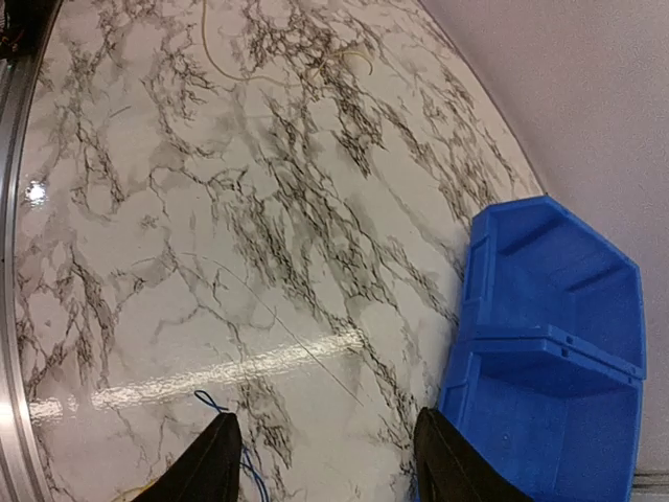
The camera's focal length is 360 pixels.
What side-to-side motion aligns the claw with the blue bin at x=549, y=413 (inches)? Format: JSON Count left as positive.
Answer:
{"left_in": -10.8}
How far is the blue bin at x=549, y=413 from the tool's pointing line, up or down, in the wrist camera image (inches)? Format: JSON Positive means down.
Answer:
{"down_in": 9.8}
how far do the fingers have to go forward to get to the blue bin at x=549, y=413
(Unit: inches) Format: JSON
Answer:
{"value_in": 6.5}
